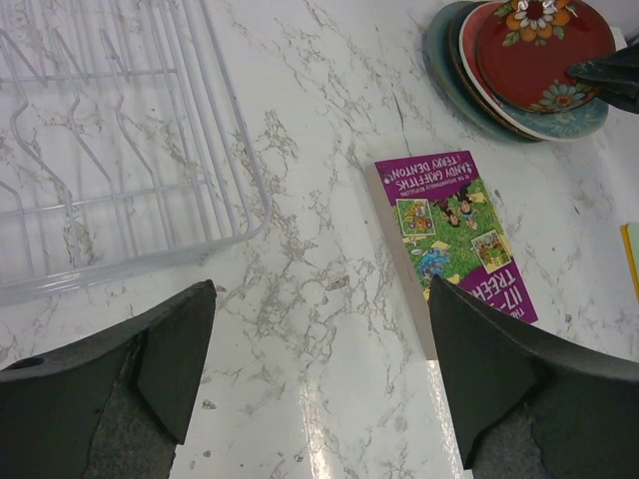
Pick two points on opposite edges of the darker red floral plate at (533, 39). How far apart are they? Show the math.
Physical size ≈ 14.7 cm
Edges: (477, 56), (601, 56)
Size in the image = 601 − 477 = 124 px
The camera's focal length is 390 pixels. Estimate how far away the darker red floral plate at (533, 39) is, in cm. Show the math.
Distance = focal length × physical size / size in the image = 390 × 14.7 / 124 = 46.2 cm
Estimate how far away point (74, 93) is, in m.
0.331
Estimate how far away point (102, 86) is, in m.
0.346
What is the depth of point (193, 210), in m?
0.339
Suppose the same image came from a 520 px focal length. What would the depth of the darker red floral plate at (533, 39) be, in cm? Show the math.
Distance = focal length × physical size / size in the image = 520 × 14.7 / 124 = 61.6 cm
